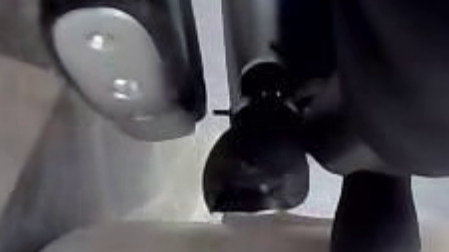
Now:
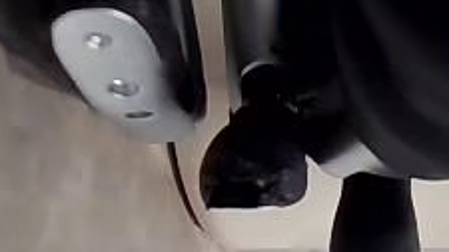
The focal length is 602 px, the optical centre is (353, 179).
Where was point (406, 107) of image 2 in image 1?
on the gripper
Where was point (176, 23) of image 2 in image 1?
on the gripper
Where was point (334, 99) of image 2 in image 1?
on the gripper
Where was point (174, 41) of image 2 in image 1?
on the gripper
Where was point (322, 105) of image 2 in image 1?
on the gripper
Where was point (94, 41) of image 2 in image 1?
on the gripper
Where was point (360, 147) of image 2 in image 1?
on the gripper
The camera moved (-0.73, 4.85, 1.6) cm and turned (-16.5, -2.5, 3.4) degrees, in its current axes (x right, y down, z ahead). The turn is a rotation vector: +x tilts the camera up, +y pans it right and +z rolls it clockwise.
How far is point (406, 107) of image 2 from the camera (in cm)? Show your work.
Match in image 1: it moves with the camera, so can't triangulate
Estimated depth ≈ 6.7 cm
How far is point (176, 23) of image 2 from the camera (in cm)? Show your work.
Match in image 1: it moves with the camera, so can't triangulate
Estimated depth ≈ 9.0 cm
